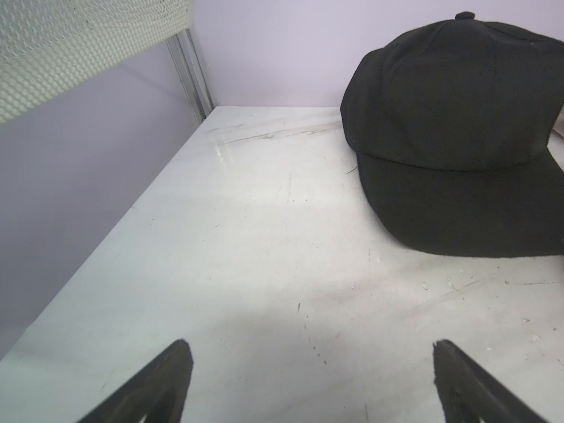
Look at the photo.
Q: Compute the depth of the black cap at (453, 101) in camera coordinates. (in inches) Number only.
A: 7.6
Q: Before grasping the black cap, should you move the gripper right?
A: Yes
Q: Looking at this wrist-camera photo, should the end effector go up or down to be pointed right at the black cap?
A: up
